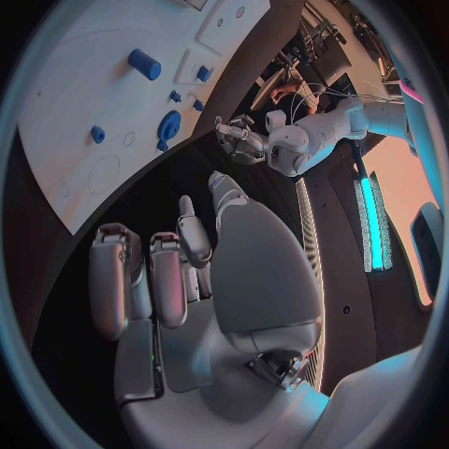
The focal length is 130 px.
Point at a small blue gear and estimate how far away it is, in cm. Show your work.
Location: (170, 123)
Edges: (162, 140), (177, 111)
Span in the image = √((177 − 162)² + (140 − 111)²) = 33 px
Real span ≈ 5.8 cm
Distance = focal length × real span / span in the image = 130 × 5.8 / 33 = 22.8 cm
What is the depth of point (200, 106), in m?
0.257
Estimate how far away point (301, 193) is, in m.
2.086
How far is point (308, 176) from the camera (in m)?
2.199
